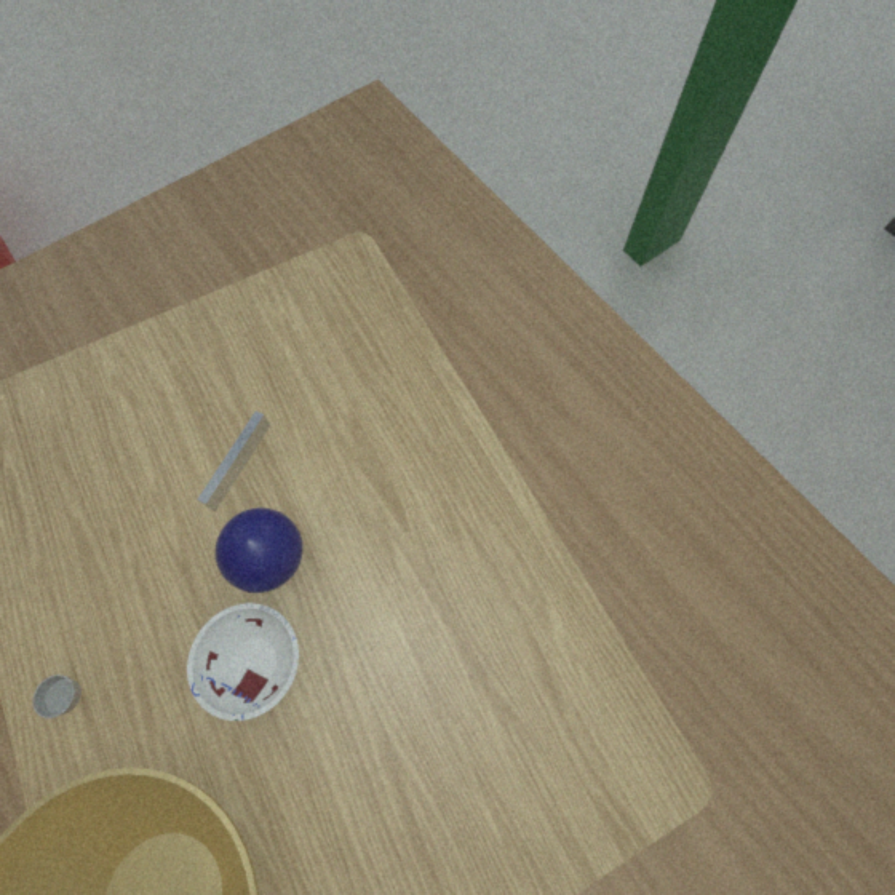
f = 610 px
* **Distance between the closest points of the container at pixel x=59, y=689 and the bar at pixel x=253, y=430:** 16.1 centimeters
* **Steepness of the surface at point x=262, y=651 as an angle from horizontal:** 1 deg
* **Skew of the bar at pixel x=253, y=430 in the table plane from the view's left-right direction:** 65 deg
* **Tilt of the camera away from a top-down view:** 23 deg
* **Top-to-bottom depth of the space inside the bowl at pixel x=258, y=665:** 2.6 centimeters
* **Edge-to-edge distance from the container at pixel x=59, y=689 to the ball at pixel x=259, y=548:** 13.6 centimeters
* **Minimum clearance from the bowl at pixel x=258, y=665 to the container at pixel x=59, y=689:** 9.3 centimeters
